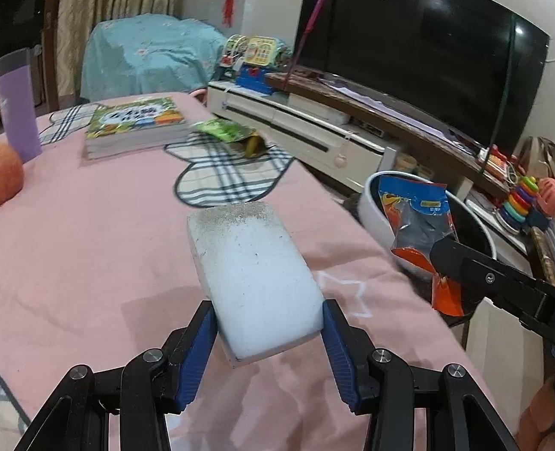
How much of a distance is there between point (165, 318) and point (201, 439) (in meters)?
0.087

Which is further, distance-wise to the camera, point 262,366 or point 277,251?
point 262,366

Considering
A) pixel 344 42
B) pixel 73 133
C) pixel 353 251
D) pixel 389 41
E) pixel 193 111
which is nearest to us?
pixel 353 251

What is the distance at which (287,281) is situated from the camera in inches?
4.53

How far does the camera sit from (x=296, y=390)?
142mm

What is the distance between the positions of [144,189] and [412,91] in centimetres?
118.7

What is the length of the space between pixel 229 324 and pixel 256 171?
25.7 centimetres

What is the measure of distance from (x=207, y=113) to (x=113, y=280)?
1.353ft

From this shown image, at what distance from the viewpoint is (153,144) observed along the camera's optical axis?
1.126 feet

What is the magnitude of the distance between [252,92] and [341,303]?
1.417 metres

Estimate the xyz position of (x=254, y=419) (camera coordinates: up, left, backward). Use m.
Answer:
(-0.113, 0.013, -0.124)

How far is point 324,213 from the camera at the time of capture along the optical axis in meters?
0.285

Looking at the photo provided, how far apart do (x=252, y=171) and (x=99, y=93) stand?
5.940 ft

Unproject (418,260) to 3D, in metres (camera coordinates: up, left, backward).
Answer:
(-0.018, -0.077, -0.129)

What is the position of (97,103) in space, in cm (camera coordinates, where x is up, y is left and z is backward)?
(29.4, 41.5, -46.5)

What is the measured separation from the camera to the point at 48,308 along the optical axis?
14.0cm

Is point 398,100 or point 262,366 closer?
point 262,366

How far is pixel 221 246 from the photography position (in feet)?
0.393

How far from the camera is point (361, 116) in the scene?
102.2 centimetres

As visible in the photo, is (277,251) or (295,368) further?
(295,368)

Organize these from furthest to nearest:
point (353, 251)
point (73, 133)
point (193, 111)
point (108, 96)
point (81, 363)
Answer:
point (108, 96) → point (193, 111) → point (73, 133) → point (353, 251) → point (81, 363)

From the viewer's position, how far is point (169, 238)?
0.727ft

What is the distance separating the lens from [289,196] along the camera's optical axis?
0.981 feet
